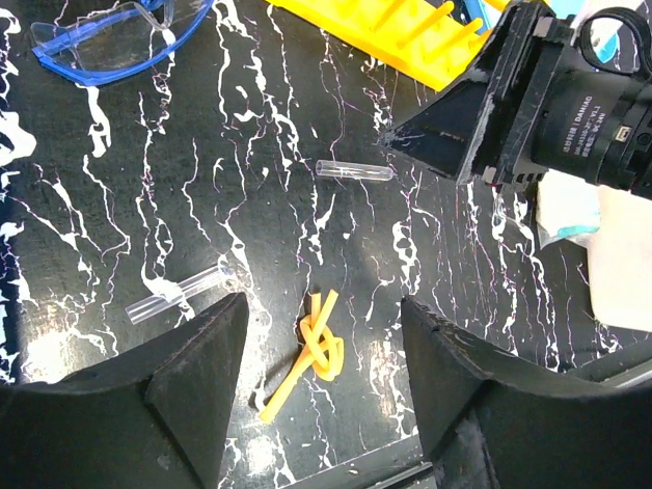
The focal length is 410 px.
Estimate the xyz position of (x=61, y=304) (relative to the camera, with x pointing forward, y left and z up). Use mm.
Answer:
(270, 178, -41)

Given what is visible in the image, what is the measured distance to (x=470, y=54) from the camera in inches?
16.62

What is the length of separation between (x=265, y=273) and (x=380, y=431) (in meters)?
0.18

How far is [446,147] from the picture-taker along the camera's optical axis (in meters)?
0.26

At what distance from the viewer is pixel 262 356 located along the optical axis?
0.32 metres

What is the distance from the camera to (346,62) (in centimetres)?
37.7

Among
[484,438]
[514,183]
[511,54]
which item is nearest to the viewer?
[484,438]

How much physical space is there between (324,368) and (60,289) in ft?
0.65

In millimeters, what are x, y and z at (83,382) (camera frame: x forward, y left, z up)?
(67, 41, -23)

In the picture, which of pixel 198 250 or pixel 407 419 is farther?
pixel 407 419

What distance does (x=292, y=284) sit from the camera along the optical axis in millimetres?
339

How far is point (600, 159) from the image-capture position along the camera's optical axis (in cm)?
21.1

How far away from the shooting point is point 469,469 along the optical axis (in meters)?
0.08

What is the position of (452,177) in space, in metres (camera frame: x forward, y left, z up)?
(0.253, -0.079, 0.042)

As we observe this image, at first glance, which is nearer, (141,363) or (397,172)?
(141,363)

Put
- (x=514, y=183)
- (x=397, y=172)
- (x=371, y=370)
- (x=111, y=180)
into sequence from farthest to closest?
(x=397, y=172) → (x=371, y=370) → (x=111, y=180) → (x=514, y=183)

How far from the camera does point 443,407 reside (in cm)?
9.5

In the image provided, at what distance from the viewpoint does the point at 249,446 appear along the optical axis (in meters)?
0.32

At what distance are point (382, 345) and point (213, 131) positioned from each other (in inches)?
9.30

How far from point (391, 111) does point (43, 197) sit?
0.30 meters

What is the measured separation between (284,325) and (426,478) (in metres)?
0.21

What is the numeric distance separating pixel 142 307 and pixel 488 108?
0.852 ft

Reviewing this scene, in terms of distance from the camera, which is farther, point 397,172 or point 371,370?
point 397,172
